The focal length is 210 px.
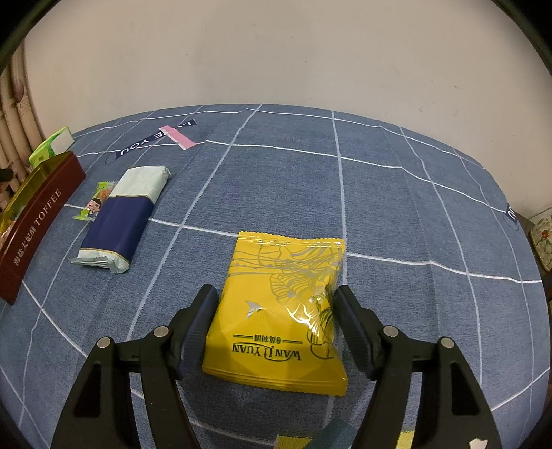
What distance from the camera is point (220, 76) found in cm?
30.2

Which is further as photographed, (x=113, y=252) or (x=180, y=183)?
(x=180, y=183)

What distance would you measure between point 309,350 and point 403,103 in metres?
0.39

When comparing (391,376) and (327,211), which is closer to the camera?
(391,376)

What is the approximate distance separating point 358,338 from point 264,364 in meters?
0.04

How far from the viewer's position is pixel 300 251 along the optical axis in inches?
5.13

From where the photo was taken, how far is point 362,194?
0.18m

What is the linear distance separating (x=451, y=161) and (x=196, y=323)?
39.3 cm

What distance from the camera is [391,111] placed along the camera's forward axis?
285 mm

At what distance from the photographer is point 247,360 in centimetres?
8.6

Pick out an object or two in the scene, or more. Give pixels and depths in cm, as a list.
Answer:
- blue cloth [397, 214]: 16.5 cm

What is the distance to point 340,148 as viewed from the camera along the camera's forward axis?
0.751 feet

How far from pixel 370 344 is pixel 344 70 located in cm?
37.0

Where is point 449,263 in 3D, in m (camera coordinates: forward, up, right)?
(0.133, -0.024, 0.146)

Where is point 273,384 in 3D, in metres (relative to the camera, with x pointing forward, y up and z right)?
(0.081, -0.069, -0.001)

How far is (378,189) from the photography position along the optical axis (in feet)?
0.60

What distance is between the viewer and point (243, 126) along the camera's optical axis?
0.27 m

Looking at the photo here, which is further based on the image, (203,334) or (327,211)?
(327,211)
